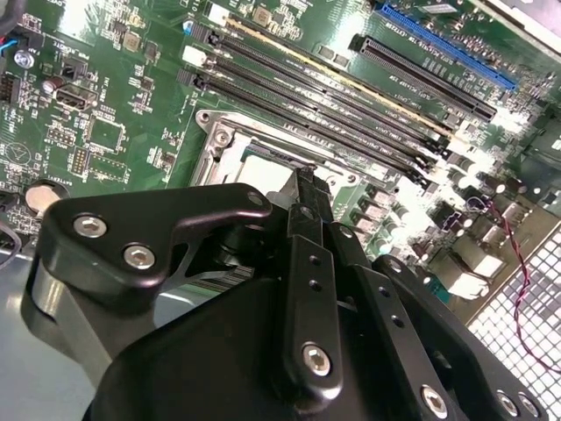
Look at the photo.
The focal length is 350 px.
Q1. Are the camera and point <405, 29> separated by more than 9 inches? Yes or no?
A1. no

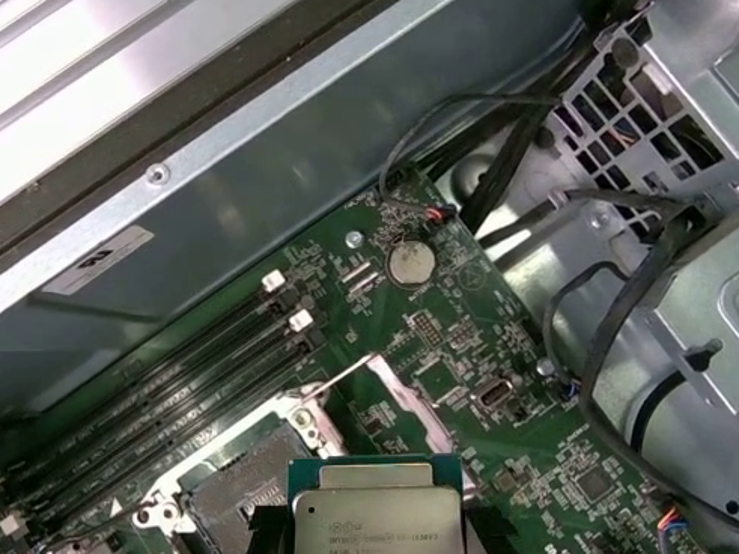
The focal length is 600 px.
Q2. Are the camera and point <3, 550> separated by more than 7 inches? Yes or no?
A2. yes

